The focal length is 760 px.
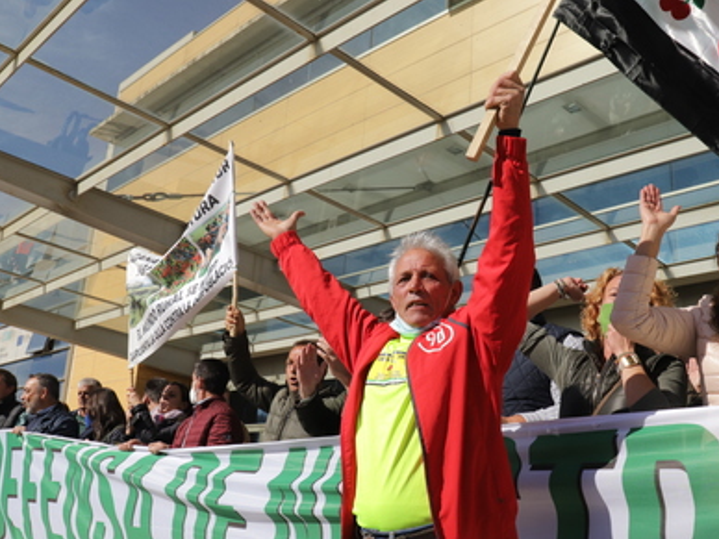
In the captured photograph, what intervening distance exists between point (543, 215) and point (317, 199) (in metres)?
2.93

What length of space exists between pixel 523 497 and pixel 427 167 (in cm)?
689

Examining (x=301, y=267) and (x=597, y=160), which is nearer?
(x=301, y=267)

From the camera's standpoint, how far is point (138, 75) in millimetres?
8005

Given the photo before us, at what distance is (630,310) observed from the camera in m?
2.33

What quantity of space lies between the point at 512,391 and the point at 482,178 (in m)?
6.02

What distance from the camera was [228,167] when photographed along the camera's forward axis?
4.39 m

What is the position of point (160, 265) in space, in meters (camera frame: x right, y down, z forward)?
(-1.23, -0.02, 4.86)

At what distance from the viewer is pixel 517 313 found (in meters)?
2.01

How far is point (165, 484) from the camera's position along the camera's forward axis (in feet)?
12.6

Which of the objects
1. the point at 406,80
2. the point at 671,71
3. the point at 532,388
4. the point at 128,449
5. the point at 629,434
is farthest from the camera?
the point at 406,80

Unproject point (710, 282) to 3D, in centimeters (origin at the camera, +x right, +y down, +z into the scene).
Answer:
(495, 18, 1043)

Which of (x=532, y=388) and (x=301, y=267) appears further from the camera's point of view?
(x=532, y=388)

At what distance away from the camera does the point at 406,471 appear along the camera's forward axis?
1.95 meters

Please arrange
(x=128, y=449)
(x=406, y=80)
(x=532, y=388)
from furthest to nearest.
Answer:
1. (x=406, y=80)
2. (x=128, y=449)
3. (x=532, y=388)

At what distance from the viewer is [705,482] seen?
1981 mm

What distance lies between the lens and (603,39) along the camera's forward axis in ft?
8.45

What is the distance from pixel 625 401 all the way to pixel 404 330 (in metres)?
0.80

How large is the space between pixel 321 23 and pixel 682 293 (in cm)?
677

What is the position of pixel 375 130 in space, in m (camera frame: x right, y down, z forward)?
(0.18, -1.52, 8.42)

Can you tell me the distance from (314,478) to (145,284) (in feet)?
8.84

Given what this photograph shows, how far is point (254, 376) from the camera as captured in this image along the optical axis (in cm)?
419

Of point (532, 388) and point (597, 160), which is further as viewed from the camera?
point (597, 160)
